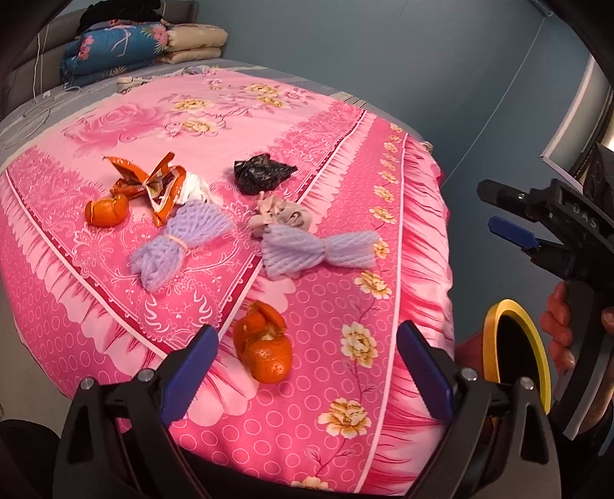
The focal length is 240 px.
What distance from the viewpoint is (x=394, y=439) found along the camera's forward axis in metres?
0.183

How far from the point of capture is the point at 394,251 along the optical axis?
1.192 feet

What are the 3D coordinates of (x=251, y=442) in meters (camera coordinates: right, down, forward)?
(-0.046, 0.149, 0.149)

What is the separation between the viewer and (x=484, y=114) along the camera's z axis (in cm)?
101.8

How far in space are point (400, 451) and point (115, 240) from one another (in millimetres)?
401

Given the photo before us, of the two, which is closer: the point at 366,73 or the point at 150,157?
the point at 150,157

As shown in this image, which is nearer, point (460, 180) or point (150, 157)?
point (150, 157)

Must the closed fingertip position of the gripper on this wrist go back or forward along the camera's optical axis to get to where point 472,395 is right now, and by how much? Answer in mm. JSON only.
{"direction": "back", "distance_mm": 74}

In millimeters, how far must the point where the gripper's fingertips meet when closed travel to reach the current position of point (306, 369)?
101

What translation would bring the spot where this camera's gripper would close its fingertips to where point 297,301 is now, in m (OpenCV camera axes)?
(-0.010, 0.008, 0.121)

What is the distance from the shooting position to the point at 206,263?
0.793 feet

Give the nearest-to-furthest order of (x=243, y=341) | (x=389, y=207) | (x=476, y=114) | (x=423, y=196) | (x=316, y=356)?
(x=243, y=341), (x=316, y=356), (x=389, y=207), (x=423, y=196), (x=476, y=114)

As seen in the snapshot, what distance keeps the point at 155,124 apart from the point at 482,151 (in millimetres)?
1621

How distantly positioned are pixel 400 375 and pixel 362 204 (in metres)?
0.299

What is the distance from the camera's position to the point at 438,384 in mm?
71

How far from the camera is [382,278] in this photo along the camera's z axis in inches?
12.60

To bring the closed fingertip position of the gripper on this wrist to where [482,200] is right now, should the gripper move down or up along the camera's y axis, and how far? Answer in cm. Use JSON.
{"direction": "up", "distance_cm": 8.1}

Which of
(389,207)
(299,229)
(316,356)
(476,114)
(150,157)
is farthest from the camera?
(476,114)

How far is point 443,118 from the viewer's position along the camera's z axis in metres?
1.190

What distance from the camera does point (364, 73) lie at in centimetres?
119.9

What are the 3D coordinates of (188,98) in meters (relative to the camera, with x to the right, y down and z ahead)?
(-0.360, -0.492, 0.521)

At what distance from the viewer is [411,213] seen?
0.467 metres

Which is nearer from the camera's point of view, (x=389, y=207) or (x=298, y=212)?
(x=298, y=212)

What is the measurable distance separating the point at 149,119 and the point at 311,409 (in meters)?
0.670

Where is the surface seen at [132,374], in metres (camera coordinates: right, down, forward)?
(-0.149, 0.096, 0.144)

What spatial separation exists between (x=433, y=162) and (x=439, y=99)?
911mm

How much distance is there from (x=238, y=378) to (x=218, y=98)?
2.500 feet
